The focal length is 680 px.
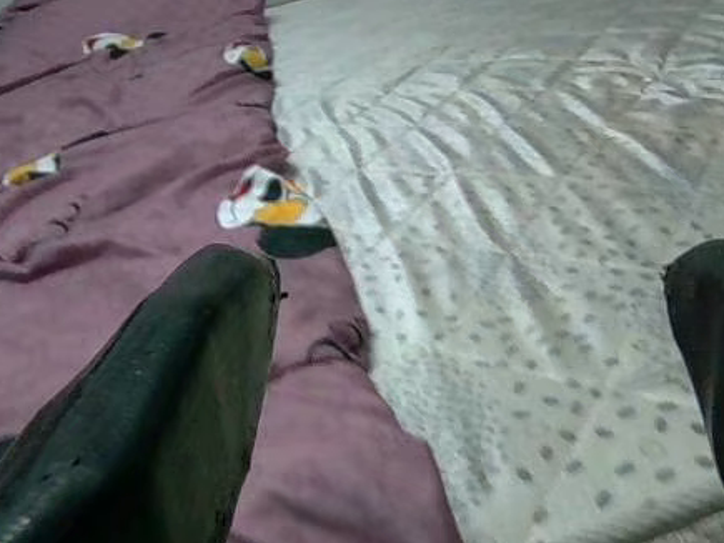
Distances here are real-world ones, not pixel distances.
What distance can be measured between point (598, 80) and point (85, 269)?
0.494m

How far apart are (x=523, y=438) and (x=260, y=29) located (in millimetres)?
928

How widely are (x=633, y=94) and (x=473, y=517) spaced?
18.48 inches

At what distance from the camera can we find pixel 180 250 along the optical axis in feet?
1.616

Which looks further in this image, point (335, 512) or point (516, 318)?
point (516, 318)

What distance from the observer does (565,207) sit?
18.35 inches

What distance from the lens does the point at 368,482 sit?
25.4cm

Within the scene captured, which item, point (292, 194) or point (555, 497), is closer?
point (555, 497)

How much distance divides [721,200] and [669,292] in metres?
0.380

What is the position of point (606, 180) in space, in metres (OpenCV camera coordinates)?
(0.181, -0.067, 0.483)

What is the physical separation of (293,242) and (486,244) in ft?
0.434

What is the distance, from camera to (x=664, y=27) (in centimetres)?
74.8

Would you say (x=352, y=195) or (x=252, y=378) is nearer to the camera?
(x=252, y=378)

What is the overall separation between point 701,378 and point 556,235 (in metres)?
0.359

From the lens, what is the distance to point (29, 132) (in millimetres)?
854

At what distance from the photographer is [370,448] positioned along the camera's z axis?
265 millimetres

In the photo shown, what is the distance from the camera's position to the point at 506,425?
32.0 centimetres

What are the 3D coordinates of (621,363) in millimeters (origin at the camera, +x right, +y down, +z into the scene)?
(130, 46, 333)

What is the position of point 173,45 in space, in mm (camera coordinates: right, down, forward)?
(-288, -349, 1057)

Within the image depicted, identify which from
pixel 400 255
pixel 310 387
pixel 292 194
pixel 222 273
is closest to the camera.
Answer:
pixel 222 273

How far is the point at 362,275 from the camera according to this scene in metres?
0.457

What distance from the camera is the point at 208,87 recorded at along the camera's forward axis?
832 millimetres

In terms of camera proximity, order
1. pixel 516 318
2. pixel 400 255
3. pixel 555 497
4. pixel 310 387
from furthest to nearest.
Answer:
pixel 400 255, pixel 516 318, pixel 310 387, pixel 555 497
